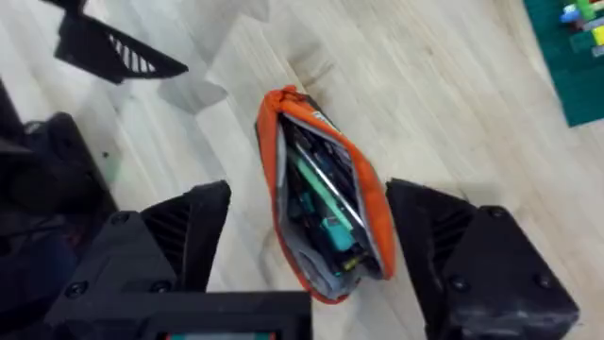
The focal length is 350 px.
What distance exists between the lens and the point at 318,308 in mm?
402

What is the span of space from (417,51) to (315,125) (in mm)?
176

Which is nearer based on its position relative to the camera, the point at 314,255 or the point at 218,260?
the point at 314,255

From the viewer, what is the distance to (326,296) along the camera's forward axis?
329 mm

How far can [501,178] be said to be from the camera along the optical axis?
37.7cm

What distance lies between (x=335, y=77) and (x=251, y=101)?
0.350 feet

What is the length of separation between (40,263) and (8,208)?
0.14 metres

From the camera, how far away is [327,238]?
1.215 feet

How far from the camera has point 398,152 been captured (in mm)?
396

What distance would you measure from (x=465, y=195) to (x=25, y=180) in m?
0.45

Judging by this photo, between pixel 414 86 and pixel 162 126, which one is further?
pixel 162 126

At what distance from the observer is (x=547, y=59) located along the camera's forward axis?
37.4 centimetres

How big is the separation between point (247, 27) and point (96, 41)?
0.19 m

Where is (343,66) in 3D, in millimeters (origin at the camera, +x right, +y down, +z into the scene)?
(45, -117, 411)

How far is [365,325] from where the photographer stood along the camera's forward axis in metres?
0.39

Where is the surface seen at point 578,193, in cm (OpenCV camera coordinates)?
(28.7, 3.0, 36.4)

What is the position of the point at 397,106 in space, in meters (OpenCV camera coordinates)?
(0.106, -0.068, 0.399)

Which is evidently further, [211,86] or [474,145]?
[211,86]

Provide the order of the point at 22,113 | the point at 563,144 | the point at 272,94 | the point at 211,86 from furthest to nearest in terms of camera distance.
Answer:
the point at 22,113, the point at 211,86, the point at 563,144, the point at 272,94

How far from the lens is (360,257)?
14.77 inches

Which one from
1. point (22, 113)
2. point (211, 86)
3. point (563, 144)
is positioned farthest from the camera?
point (22, 113)

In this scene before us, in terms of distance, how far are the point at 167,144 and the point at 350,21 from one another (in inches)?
10.79

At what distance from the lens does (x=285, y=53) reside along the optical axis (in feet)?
1.39
